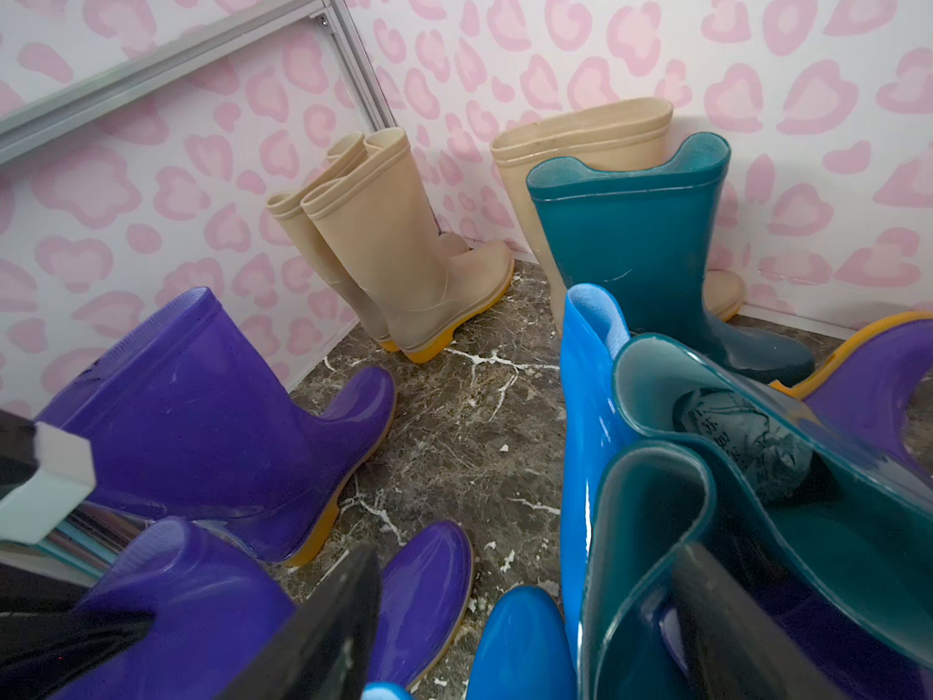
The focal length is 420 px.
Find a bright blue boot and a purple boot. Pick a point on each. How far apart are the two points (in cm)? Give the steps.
Bright blue boot: at (521, 662), depth ≈ 32.5 cm
Purple boot: at (209, 448), depth ≈ 36.2 cm
Difference across the image ≈ 30.7 cm
Depth difference = 36.2 − 32.5 = 3.7 cm
Distance = √(difference across the image² + depth difference²) = √(30.7² + 3.7²) = 30.9 cm
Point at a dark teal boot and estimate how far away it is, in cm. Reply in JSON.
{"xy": [629, 225], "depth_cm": 34.4}
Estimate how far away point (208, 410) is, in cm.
35.7
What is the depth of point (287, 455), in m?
0.425
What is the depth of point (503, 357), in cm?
59.6
